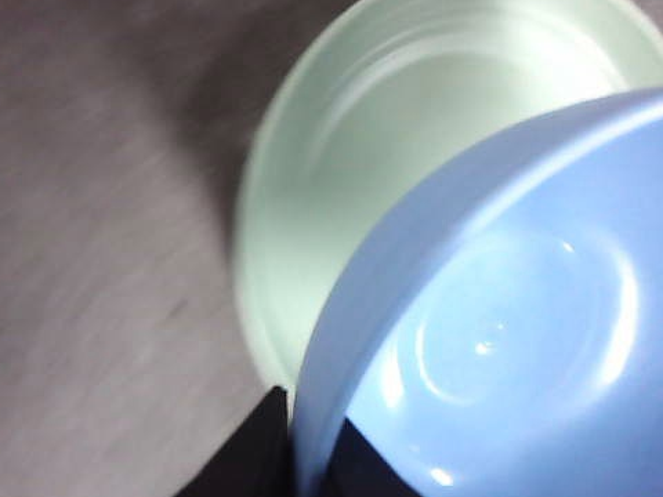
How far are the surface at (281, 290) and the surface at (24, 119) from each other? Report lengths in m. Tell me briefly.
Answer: Around 0.11 m, point to point.
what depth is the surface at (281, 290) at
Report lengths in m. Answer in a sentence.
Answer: I'd say 0.24 m.
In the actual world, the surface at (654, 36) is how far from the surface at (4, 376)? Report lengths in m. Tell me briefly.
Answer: About 0.28 m, straight-line.
